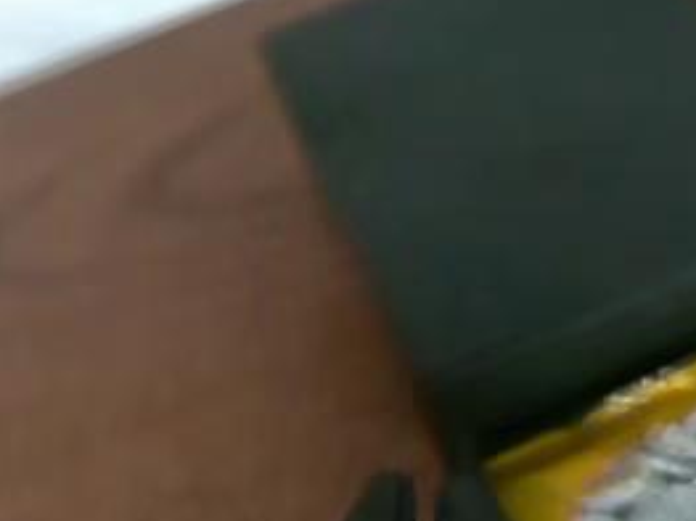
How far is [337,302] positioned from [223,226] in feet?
0.217

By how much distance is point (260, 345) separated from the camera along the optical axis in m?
0.347

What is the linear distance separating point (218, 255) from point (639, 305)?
19.1cm

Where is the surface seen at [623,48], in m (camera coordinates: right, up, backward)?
(0.123, 0.095, -0.371)

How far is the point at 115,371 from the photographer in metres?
0.354

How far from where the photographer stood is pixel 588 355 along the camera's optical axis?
0.248 m

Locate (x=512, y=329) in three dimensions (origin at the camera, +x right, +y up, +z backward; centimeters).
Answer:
(4.7, -1.9, -24.4)

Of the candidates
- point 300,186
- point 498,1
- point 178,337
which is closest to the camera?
point 178,337

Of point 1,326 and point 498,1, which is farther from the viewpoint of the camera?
point 498,1

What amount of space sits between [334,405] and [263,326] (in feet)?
0.152

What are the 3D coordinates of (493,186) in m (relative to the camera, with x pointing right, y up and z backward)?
(0.054, 0.027, -0.312)

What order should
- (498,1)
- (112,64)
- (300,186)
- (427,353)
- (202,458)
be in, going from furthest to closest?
1. (112,64)
2. (498,1)
3. (300,186)
4. (202,458)
5. (427,353)

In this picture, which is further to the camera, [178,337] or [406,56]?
[406,56]

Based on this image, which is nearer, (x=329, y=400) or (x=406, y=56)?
(x=329, y=400)

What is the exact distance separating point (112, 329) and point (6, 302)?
0.053 metres

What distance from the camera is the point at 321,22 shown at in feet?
1.397

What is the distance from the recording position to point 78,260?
386 millimetres

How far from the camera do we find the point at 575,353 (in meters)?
0.245

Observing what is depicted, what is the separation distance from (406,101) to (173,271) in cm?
12.7

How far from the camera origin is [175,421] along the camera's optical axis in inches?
13.31

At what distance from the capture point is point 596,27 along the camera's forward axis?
39.1cm

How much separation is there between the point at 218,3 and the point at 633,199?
0.269 m

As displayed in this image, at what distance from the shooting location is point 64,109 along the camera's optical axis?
434 mm
